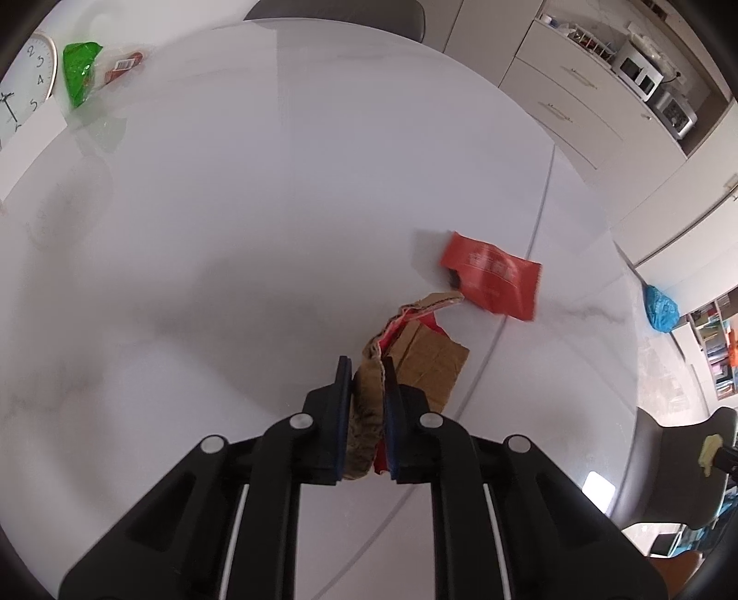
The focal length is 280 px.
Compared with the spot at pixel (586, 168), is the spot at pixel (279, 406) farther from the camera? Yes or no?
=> no
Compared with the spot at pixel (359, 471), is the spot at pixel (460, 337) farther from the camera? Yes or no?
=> yes
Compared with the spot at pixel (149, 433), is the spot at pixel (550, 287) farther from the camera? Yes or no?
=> yes
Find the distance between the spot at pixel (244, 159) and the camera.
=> Around 19.6 centimetres.
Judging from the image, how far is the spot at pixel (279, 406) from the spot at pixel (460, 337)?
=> I'd say 11.6 centimetres.
